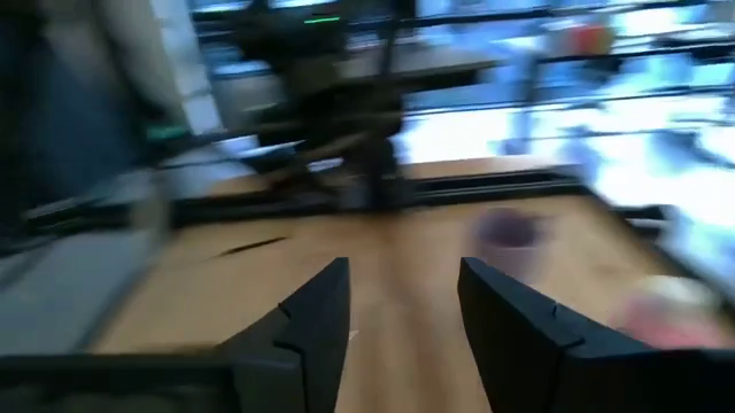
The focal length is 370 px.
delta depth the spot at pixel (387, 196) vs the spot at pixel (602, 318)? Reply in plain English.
By about 22 cm.
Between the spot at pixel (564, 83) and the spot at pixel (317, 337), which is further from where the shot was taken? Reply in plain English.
The farther one is the spot at pixel (564, 83).
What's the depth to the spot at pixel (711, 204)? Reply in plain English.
Its depth is about 206 cm.
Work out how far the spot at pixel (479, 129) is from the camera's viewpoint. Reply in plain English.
Looks like 328 cm.
